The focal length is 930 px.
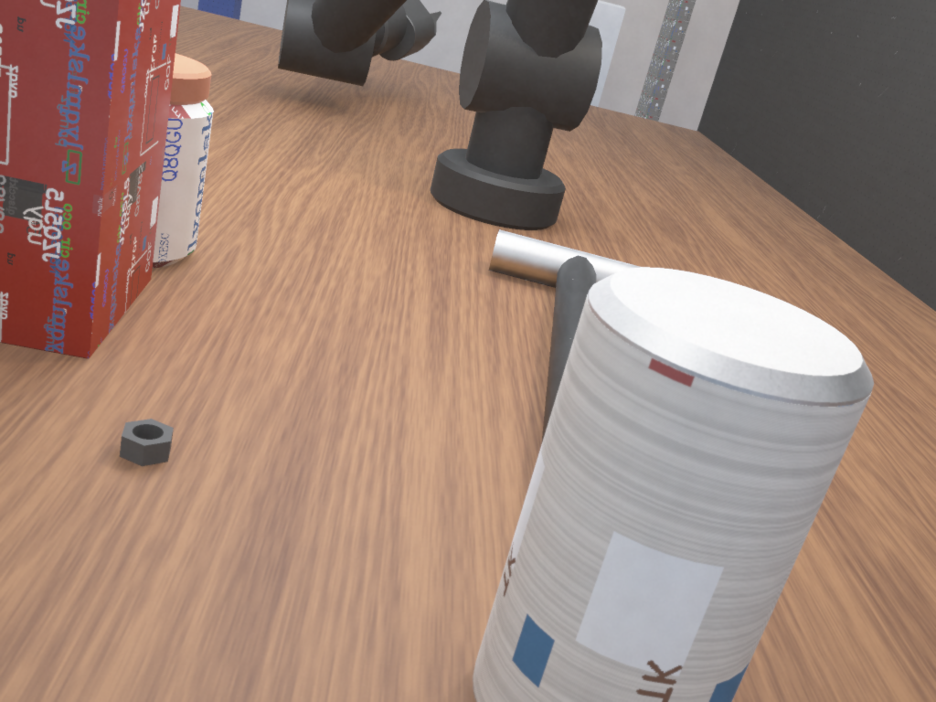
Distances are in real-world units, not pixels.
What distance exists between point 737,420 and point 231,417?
0.23 metres

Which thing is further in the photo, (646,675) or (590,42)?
(590,42)

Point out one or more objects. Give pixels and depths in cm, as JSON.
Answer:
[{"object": "nut", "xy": [146, 441], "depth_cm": 31.6}]

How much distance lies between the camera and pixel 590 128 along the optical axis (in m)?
1.29

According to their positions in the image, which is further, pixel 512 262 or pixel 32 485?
pixel 512 262

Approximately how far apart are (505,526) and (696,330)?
0.16 meters

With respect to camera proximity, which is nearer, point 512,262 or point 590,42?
point 512,262

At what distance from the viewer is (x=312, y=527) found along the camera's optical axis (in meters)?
0.31

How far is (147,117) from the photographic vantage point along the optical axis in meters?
0.39

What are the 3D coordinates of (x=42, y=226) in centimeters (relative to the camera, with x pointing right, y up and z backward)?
(-16.1, 4.7, -35.2)

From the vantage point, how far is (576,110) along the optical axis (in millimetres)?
694

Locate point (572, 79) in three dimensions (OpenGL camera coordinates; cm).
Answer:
(7.6, 19.8, -67.9)

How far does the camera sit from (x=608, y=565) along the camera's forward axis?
0.21 meters

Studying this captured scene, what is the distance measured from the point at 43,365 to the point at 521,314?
0.876 ft

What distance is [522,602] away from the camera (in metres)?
0.23

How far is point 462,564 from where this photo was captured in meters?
0.31

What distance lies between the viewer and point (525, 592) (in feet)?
0.74

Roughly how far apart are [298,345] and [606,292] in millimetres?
250
